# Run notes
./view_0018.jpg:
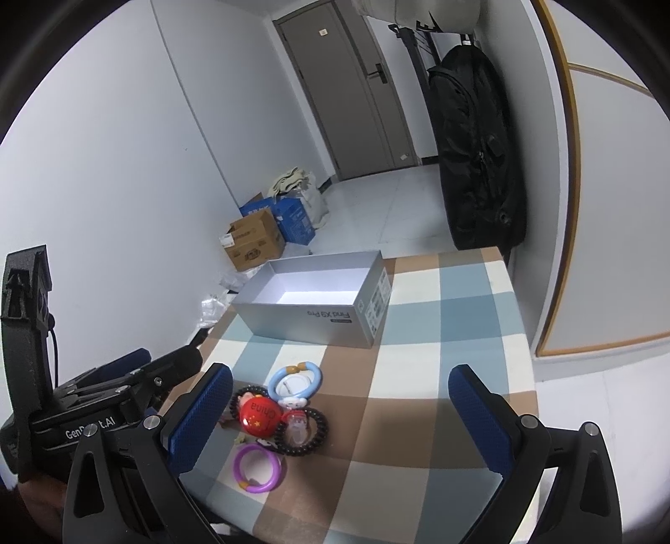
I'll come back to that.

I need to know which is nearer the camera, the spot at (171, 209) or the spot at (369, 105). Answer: spot at (171, 209)
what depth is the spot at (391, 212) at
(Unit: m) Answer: 1.53
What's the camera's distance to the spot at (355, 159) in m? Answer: 2.37
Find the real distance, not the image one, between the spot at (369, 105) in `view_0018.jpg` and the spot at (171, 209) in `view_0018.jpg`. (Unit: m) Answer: 1.97
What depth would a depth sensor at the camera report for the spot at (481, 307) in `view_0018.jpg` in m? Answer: 0.25
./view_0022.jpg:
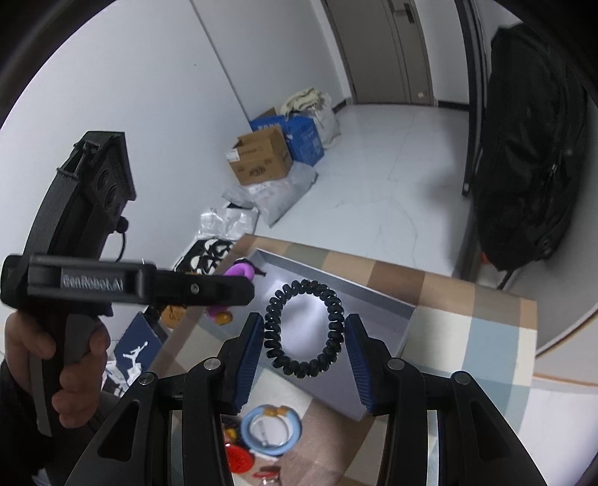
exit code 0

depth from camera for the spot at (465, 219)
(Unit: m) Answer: 0.76
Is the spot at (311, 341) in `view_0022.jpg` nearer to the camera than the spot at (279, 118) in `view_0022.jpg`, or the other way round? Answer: spot at (311, 341) in `view_0022.jpg`
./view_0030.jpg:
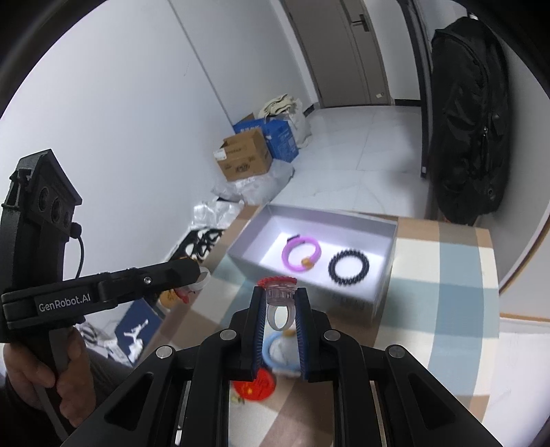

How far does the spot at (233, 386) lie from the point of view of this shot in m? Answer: 0.19
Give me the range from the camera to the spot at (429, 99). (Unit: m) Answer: 0.60
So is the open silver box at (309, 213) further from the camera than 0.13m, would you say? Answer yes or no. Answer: Yes.
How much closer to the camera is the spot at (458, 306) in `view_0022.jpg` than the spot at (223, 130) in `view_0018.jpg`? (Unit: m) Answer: 1.03
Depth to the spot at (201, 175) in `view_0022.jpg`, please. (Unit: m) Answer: 0.99
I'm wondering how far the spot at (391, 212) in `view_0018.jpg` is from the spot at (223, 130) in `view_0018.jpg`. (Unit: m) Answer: 1.18
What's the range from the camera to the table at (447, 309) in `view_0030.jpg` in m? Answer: 0.17
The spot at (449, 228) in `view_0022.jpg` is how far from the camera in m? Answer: 0.76
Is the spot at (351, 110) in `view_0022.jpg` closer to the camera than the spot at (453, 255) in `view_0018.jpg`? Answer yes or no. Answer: No.
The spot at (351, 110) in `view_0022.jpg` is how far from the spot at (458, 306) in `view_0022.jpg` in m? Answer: 2.26
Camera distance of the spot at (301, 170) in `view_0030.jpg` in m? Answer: 1.28
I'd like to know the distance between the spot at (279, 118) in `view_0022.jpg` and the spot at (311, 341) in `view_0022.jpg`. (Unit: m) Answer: 1.17
